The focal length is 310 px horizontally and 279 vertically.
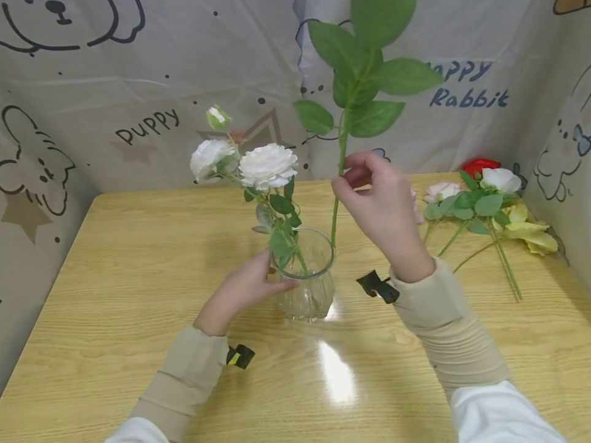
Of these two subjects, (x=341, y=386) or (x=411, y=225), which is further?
(x=341, y=386)

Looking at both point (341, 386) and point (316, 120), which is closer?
point (316, 120)

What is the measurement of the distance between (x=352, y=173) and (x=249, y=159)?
12.8cm

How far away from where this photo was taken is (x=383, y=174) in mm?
281

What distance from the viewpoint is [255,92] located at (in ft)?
1.79

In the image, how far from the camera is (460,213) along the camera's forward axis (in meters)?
0.65

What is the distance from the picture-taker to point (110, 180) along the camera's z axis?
0.72m

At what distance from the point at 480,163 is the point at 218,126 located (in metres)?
0.61

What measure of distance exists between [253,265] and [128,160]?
457 mm

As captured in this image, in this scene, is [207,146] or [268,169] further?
[207,146]

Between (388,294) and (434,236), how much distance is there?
37.5 cm

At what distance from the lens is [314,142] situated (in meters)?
0.67

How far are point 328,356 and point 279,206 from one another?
29.1cm

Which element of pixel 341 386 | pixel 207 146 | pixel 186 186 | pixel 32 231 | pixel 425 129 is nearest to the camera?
pixel 207 146

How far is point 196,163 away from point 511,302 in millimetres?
593

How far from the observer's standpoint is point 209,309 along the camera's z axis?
0.37m

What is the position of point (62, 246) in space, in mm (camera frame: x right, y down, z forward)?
(-490, 59, 638)

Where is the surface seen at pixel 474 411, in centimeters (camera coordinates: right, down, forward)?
(15.8, 18.7, 27.2)

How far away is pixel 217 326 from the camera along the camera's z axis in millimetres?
357

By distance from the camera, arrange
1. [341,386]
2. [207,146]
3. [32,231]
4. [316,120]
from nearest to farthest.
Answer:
[316,120] → [207,146] → [341,386] → [32,231]

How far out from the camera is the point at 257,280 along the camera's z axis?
1.308 feet

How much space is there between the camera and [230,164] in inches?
17.03

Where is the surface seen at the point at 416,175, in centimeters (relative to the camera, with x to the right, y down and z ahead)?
(29.9, -12.7, 76.2)
